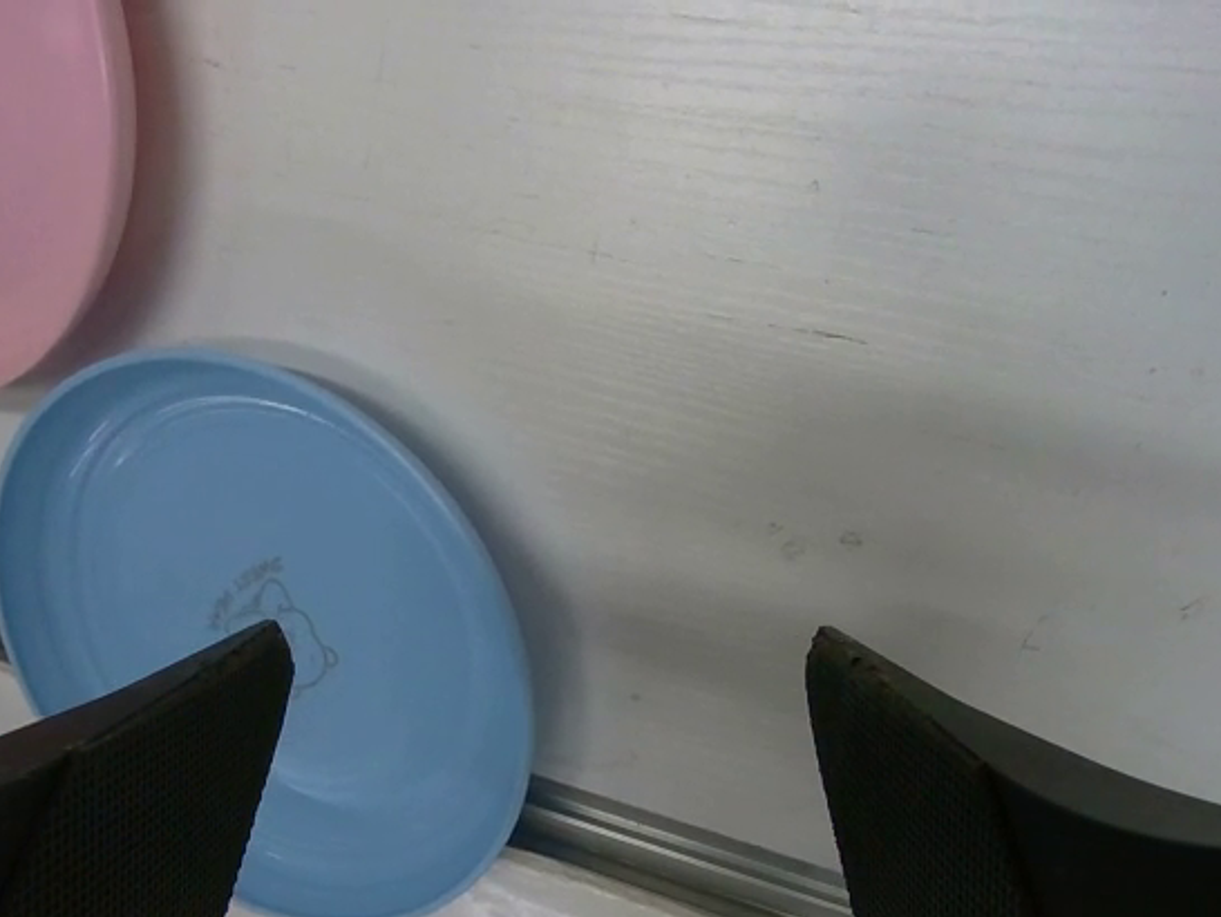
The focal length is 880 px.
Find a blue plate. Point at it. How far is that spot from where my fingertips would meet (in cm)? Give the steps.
Where the fingertips would meet: at (544, 648), depth: about 14.9 cm
Blue plate: at (191, 497), depth: about 28.0 cm
Forward = object depth - fingertip depth = 28.0 - 14.9 = 13.1 cm
Right of the fingertips: about -11.9 cm
Down from the fingertips: about -3.3 cm
Total distance = sqrt(forward^2 + right^2 + down^2) = sqrt(13.1^2 + (-11.9)^2 + (-3.3)^2) = 18.0 cm
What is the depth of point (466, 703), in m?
0.272
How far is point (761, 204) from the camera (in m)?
0.200
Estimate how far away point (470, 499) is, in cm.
25.5
